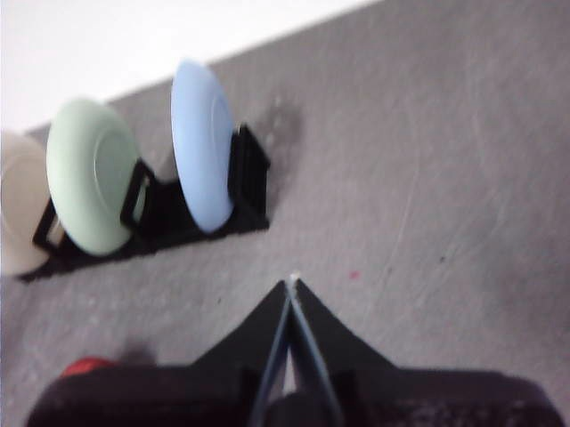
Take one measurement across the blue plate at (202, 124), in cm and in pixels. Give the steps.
True span ~ 17.4 cm
Opposite edges: (202, 65), (202, 229)
Span in pixels = 229 - 65 = 164 px
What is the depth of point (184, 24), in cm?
71.7
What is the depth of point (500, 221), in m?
0.40
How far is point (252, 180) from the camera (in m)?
0.50
